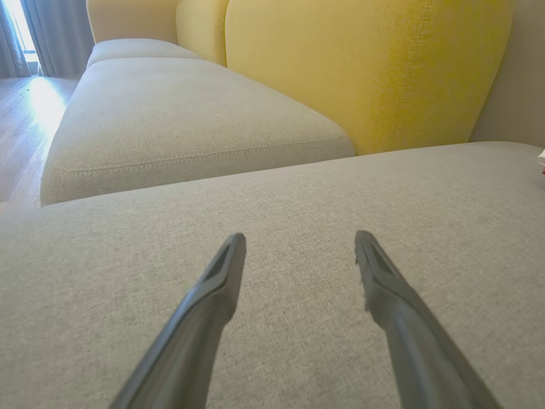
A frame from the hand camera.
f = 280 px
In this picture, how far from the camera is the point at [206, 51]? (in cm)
164.9
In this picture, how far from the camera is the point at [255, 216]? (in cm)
22.9
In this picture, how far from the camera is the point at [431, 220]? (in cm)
22.2
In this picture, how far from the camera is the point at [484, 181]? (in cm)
29.4
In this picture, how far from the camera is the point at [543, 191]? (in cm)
27.9
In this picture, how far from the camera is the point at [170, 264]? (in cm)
18.1
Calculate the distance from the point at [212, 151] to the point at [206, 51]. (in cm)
144.7
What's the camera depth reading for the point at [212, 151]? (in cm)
47.0
